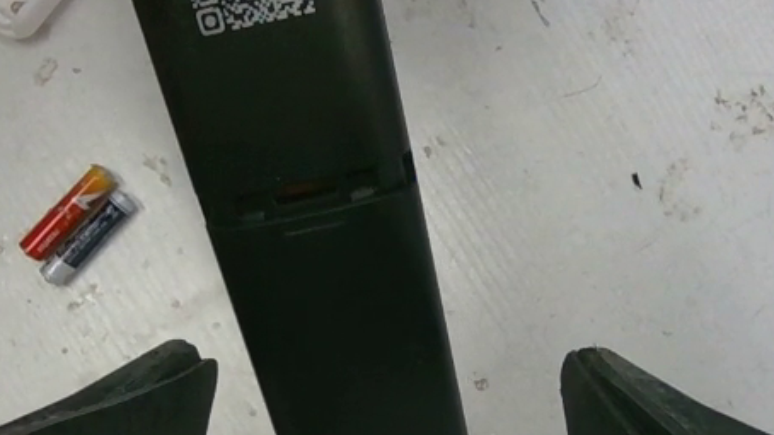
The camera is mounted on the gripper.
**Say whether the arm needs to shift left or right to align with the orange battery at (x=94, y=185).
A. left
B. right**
A. left

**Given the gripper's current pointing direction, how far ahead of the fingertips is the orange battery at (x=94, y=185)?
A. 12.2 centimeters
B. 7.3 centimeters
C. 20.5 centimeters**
A. 12.2 centimeters

